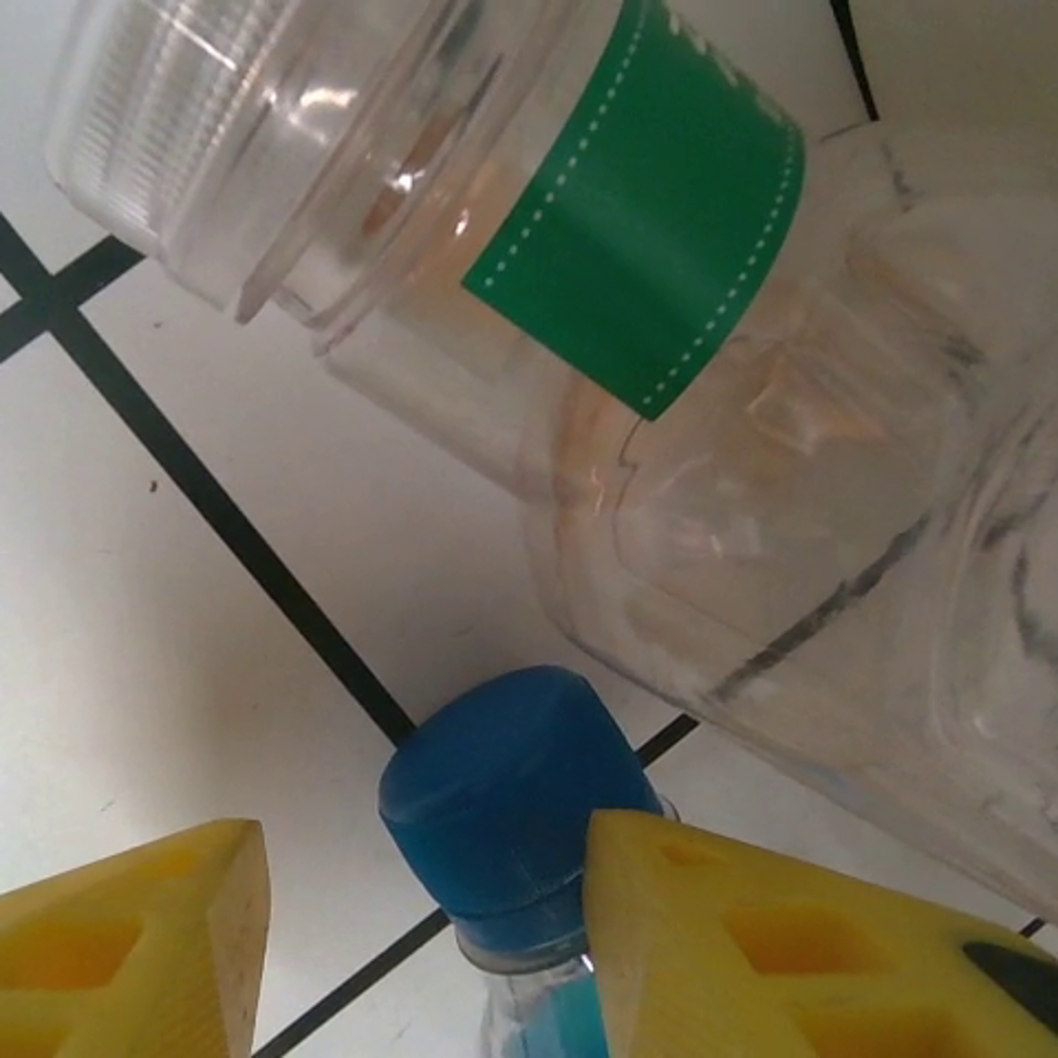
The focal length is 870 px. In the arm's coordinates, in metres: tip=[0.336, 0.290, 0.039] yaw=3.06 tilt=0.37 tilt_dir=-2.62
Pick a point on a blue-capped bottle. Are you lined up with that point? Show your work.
Blue-capped bottle: at (497, 787)
Spot straight below the gripper: (424, 859)
Error right in the image ≈ 0.007 m
Error up in the image ≈ 0.009 m
Image right, in the arm's axes = (cos(yaw), sin(yaw)) = (cos(3.06), sin(3.06)) = (-0.997, 0.082)
Image up, in the arm's axes = (-sin(yaw), cos(yaw)) = (-0.082, -0.997)
Move = error right × image right + error up × image up = 0.007 × (-0.997, 0.082) + 0.009 × (-0.082, -0.997) = (-0.008, -0.008) m
Goal = tip + move = (0.336, 0.290) + (-0.008, -0.008) = (0.328, 0.282) m
Distance to move = √((-0.008)² + (-0.008)²) = 0.011 m
Lined up (within 0.02 m)? 0.011 < 0.02, so yes
